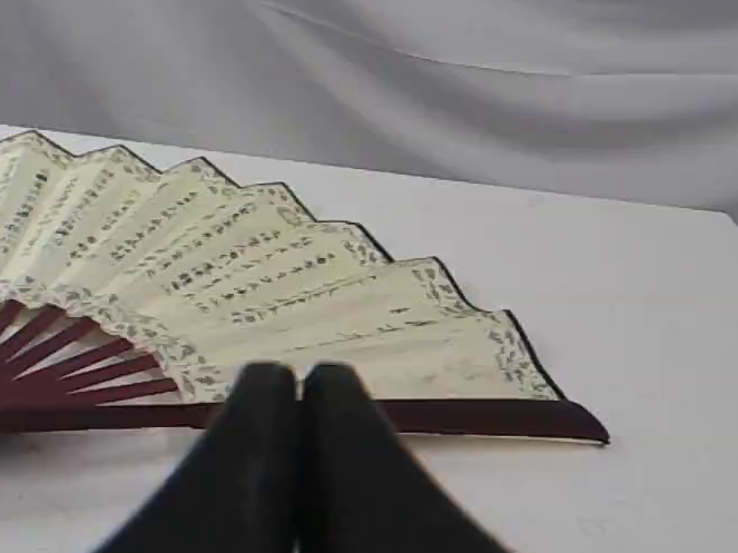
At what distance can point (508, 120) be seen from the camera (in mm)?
1596

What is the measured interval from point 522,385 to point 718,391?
0.110 meters

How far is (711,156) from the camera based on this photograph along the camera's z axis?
1688 millimetres

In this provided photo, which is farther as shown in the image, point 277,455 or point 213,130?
point 213,130

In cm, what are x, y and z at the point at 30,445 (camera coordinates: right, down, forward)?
(-13.9, 6.9, 41.5)

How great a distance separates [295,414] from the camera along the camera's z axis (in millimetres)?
102

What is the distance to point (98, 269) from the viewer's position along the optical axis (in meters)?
0.524

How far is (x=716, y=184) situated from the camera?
171.9 cm

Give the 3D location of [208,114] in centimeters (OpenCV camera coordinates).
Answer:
(-24.4, -24.7, 151.1)

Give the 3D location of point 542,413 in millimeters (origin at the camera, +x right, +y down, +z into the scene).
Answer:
(81, 64, 492)

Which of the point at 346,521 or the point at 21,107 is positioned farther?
the point at 21,107

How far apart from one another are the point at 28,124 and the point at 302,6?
1.474ft

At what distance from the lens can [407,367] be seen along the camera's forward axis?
1.657 ft

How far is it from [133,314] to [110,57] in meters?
1.037

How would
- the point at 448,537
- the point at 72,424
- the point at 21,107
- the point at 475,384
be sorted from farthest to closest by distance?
the point at 21,107 > the point at 475,384 > the point at 72,424 > the point at 448,537

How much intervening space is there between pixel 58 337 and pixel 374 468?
15.51 inches

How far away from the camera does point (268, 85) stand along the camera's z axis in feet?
4.923

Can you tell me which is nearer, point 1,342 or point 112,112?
point 1,342

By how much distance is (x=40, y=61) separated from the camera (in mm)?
1426

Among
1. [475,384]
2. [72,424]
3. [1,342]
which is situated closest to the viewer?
[72,424]

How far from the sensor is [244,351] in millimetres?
490

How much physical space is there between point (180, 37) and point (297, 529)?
1.412 meters
